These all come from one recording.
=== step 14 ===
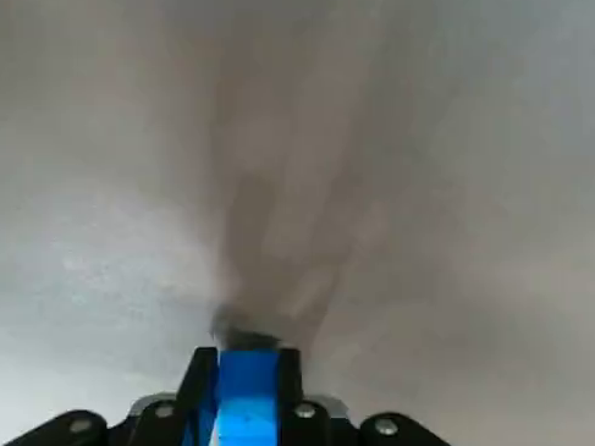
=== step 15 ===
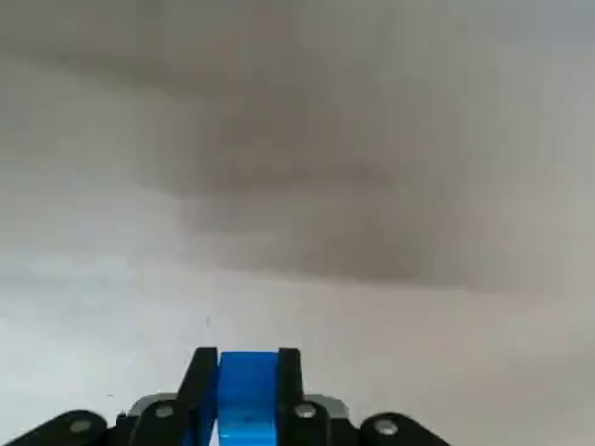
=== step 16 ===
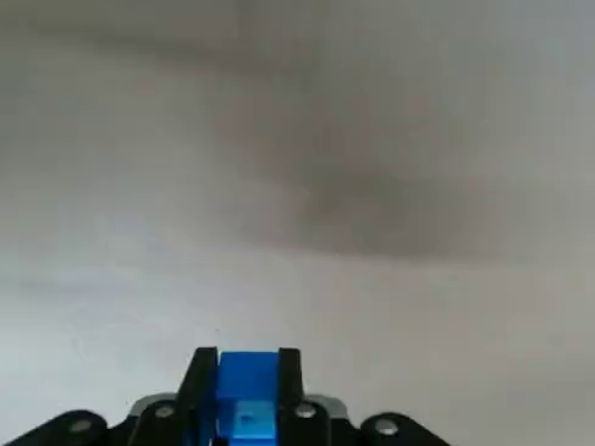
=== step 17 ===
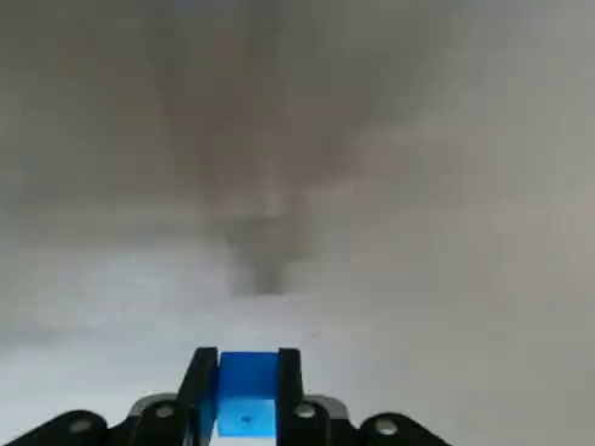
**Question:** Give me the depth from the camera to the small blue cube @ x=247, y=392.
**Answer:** 13.7 centimeters or so.

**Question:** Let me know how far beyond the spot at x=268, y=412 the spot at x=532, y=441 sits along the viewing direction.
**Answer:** About 9.4 centimeters.

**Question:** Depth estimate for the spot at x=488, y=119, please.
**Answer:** It's roughly 14.7 centimeters from the lens.

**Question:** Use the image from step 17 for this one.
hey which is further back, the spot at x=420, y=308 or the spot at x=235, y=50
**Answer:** The spot at x=420, y=308 is deeper.

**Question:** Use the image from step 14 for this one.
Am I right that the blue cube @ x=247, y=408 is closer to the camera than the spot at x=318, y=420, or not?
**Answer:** Nope.

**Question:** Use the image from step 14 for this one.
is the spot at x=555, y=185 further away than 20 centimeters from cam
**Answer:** Nope.

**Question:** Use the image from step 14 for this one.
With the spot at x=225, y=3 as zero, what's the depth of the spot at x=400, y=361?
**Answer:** It's 5.3 centimeters farther away.

